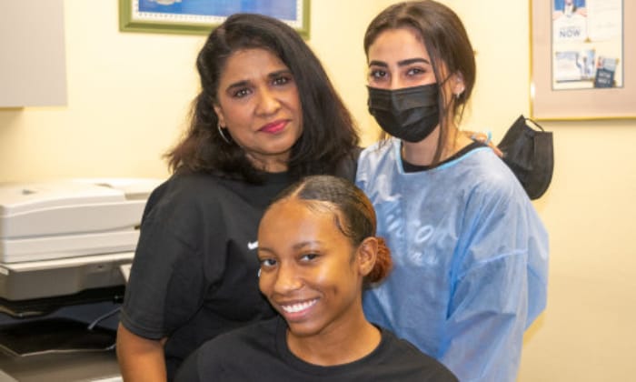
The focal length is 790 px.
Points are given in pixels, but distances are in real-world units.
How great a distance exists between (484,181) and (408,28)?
308mm

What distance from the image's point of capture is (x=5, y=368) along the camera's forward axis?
2.01 metres

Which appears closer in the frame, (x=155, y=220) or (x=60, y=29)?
(x=155, y=220)

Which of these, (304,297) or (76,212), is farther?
(76,212)

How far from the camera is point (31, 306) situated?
2.10m

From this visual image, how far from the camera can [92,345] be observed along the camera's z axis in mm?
2170

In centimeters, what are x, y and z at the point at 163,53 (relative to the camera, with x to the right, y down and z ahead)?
(-57, -51, 293)

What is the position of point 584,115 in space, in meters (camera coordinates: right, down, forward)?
(0.90, -0.25, 2.67)

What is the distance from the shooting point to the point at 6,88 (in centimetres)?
223

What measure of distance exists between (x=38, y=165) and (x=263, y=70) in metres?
1.49

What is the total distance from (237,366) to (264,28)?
2.02 feet

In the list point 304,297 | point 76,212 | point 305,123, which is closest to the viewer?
point 304,297

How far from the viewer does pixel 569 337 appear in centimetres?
275

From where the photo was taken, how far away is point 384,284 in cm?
149

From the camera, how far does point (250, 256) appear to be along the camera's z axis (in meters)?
1.44

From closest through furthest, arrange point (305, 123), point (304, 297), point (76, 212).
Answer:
point (304, 297), point (305, 123), point (76, 212)

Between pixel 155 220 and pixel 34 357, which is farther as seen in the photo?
pixel 34 357

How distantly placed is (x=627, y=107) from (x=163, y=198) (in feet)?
5.57

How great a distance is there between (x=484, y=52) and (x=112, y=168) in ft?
4.79

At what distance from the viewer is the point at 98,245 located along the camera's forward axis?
208 cm

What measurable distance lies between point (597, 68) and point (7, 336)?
2025mm

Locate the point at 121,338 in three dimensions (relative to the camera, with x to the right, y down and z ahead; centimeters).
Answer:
(-36, 27, 146)

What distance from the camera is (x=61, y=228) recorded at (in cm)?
203
